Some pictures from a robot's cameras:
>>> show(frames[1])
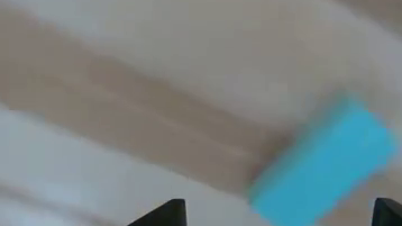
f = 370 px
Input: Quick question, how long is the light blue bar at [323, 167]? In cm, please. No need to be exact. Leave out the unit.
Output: 6
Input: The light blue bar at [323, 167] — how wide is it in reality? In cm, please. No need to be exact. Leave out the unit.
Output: 3
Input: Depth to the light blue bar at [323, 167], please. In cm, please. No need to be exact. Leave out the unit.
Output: 14
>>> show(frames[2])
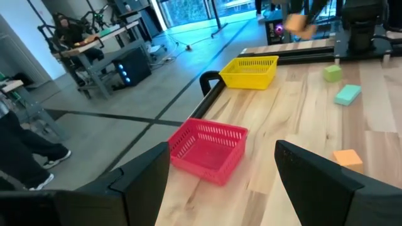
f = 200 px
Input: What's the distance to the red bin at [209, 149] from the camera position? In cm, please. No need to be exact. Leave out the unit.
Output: 45
